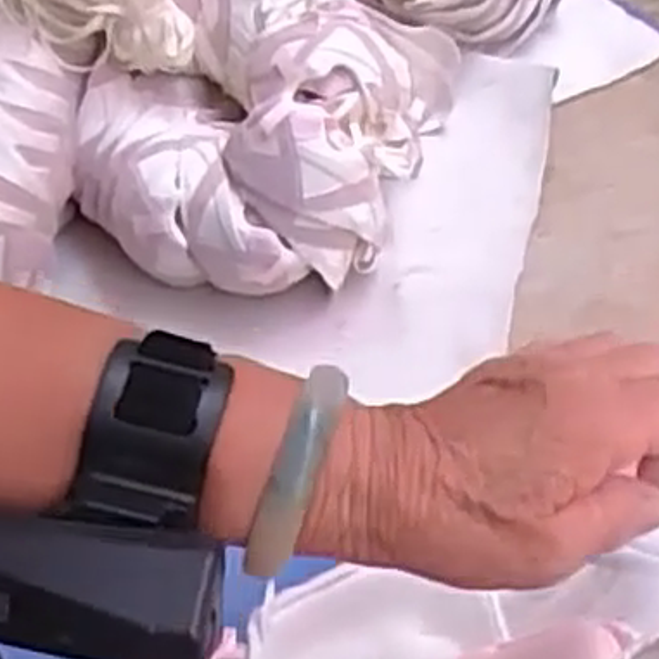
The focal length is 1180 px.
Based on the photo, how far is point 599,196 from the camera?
126.3 cm

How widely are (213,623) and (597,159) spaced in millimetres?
1089

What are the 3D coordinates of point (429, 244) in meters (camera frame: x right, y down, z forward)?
(0.106, -0.089, 1.230)

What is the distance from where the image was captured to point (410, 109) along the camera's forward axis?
1.181 meters

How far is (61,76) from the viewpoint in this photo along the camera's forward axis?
44.76 inches

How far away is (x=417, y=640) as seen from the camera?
1.722 feet

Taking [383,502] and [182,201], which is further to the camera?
[182,201]

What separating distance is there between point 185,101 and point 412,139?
0.251m

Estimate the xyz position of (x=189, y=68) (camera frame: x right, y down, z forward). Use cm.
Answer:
(-14.7, -27.3, 122.0)

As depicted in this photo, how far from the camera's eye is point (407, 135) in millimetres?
1159

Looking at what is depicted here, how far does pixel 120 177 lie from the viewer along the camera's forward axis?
1149 millimetres

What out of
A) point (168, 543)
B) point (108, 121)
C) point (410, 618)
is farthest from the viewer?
point (108, 121)

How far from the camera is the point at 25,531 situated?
32.7 cm

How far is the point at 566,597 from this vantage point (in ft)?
1.605

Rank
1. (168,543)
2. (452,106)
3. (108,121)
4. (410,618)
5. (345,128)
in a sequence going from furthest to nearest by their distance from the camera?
(452,106), (108,121), (345,128), (410,618), (168,543)

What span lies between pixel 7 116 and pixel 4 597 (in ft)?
2.692

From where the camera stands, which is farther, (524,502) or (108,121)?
(108,121)

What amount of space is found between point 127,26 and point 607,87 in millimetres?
598

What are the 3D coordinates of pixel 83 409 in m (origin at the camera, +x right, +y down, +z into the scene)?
(-0.069, 0.022, 0.340)

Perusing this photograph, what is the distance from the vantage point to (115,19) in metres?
1.114

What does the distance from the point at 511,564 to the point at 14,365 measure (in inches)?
5.99

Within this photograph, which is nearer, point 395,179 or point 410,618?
point 410,618

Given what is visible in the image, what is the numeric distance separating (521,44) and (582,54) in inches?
3.07
